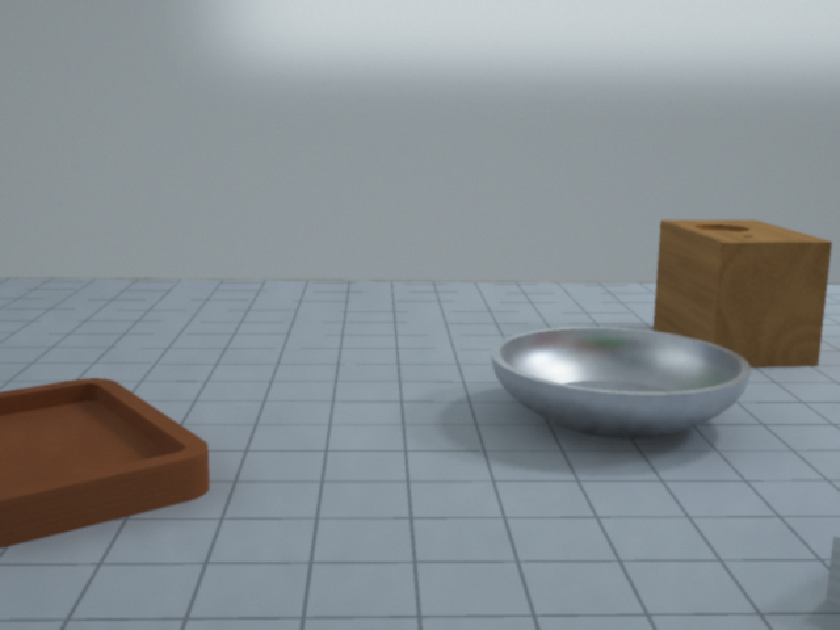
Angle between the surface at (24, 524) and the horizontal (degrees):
90
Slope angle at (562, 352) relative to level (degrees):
57
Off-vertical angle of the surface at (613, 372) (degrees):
54
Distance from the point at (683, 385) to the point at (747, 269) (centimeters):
9.8
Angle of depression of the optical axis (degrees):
13
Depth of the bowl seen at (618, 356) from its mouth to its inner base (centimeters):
2.3
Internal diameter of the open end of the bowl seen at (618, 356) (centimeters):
11.0
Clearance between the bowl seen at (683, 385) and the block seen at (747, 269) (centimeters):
5.6
